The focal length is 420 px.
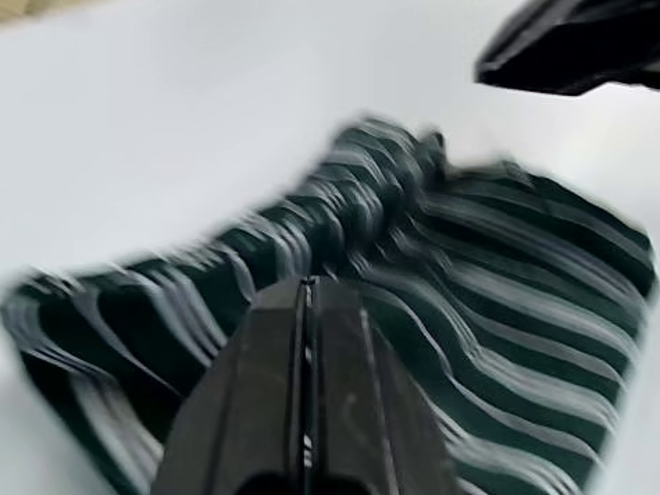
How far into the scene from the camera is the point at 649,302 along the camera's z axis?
8.42 inches

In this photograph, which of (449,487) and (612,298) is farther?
(612,298)

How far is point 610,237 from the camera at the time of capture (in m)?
0.223

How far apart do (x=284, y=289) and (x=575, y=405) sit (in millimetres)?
137

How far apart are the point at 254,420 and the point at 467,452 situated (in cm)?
10.9

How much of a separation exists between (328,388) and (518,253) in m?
0.175

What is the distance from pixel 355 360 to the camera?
0.067m

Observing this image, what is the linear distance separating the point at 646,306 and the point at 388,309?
130 millimetres

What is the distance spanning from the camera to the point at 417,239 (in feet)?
0.698

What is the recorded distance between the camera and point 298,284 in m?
0.085

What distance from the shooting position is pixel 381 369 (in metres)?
0.066

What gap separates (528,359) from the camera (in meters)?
0.174

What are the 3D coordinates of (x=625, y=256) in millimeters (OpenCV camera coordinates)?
(143, 4, 218)

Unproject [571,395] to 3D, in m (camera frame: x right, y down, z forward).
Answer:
(0.090, 0.055, 0.166)

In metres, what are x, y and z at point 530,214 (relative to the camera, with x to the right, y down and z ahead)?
(0.102, -0.017, 0.226)

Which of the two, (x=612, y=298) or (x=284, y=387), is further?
(x=612, y=298)

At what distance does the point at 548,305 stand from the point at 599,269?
4.0 centimetres

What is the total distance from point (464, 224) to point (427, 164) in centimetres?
4.2

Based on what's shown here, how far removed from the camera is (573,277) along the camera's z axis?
0.206 metres

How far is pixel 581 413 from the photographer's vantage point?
16.2 cm
